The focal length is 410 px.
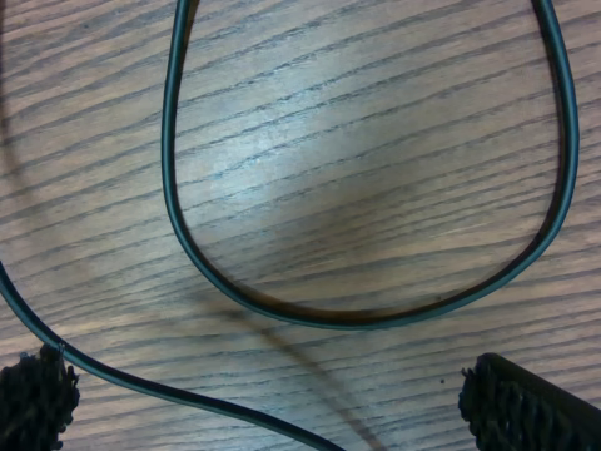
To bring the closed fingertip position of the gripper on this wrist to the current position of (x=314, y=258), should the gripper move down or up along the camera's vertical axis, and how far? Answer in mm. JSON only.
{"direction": "up", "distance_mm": 21}

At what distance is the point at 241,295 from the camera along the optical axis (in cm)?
16.6

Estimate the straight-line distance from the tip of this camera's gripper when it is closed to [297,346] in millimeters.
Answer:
78

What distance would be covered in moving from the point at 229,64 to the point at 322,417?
152mm

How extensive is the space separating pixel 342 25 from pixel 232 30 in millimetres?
43

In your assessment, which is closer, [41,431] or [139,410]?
[41,431]

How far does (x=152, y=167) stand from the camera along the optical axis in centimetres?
16.3

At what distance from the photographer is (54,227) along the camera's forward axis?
16.6 cm

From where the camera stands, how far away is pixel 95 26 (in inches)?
6.16

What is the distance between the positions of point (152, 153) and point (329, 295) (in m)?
0.093

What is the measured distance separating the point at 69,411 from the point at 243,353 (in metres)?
0.087

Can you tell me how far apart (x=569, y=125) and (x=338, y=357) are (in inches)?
4.99

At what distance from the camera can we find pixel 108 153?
162 mm

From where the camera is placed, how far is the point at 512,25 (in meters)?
0.157

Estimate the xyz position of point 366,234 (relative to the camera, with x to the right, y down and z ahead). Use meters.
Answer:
(0.026, 0.004, 0.166)

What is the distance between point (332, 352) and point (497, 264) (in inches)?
2.98

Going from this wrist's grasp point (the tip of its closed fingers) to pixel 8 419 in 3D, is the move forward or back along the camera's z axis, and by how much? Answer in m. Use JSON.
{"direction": "back", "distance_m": 0.025}

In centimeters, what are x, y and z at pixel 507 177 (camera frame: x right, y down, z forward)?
(8.1, -1.9, 16.4)

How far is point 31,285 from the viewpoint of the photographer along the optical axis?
16.9 cm

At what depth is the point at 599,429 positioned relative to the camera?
0.211 ft

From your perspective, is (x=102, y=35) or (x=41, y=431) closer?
(x=41, y=431)

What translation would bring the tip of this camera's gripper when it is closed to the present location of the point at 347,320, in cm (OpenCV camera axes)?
(2.5, 0.5, 7.5)

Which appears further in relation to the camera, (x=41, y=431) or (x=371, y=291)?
(x=371, y=291)

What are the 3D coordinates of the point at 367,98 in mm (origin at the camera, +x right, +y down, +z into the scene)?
(26, -50, 160)

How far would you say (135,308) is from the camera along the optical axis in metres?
0.170
